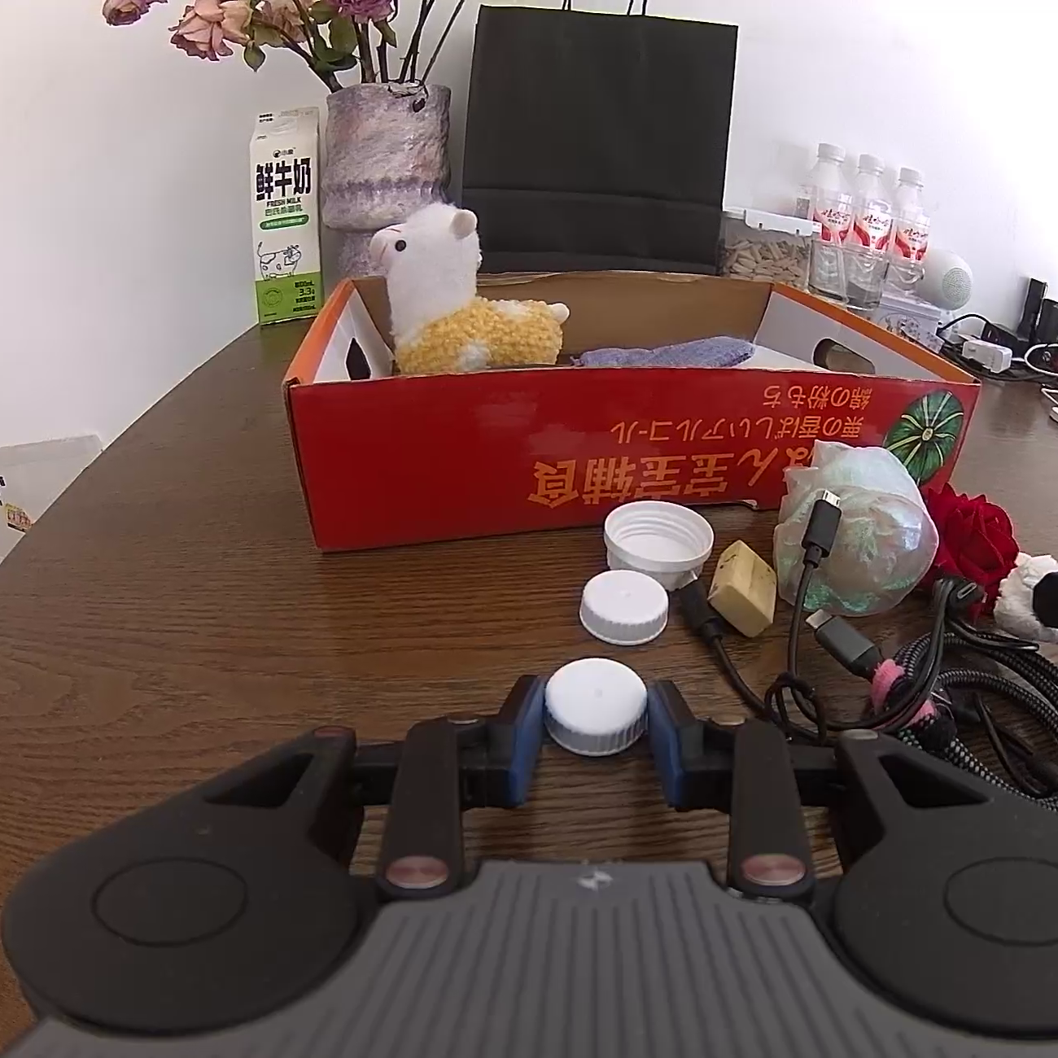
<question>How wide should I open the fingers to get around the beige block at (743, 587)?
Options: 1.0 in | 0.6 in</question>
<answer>1.0 in</answer>
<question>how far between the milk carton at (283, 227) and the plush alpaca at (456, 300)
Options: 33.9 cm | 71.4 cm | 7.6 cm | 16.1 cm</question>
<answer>33.9 cm</answer>
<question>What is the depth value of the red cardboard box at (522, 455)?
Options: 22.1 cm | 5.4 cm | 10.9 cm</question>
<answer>22.1 cm</answer>
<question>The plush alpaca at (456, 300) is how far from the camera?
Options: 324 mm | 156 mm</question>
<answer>324 mm</answer>
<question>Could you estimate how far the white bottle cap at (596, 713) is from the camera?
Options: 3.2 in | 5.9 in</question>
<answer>5.9 in</answer>
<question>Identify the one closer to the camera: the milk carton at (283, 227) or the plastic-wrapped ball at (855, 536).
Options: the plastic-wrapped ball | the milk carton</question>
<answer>the plastic-wrapped ball</answer>
